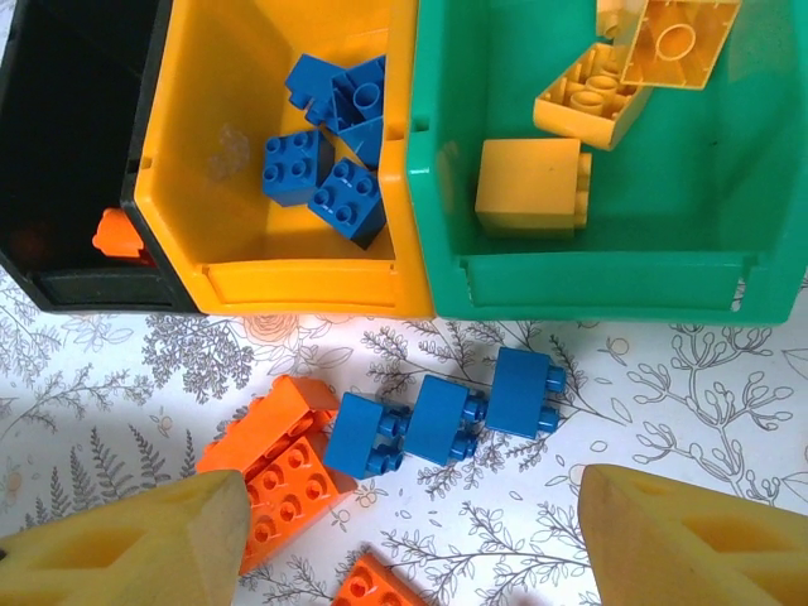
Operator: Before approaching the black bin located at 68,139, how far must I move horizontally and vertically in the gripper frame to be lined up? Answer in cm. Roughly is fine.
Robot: left by 20 centimeters, then up by 4 centimeters
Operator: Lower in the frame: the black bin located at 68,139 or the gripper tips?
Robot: the gripper tips
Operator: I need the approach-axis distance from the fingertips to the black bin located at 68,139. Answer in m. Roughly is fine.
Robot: 0.24 meters
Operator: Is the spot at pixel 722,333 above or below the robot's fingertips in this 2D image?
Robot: above
